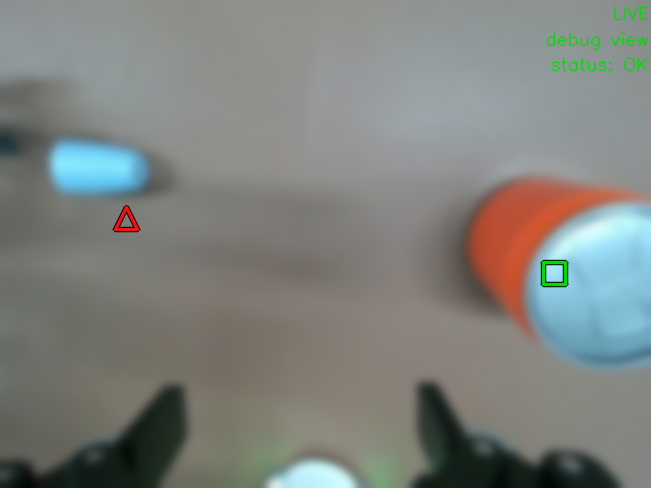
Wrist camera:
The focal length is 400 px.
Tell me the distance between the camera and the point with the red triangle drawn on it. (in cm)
62.7
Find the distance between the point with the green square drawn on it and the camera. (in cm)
37.1
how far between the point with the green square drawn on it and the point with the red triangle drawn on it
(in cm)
60.0
